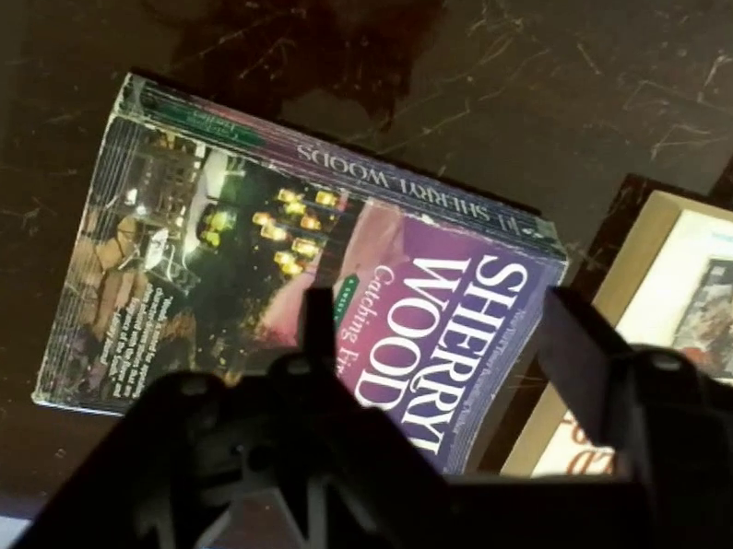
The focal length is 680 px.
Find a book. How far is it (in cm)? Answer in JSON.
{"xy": [241, 214], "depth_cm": 21.6}
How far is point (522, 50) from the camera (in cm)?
23.9
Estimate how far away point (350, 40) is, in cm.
23.1
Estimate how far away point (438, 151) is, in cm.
25.2
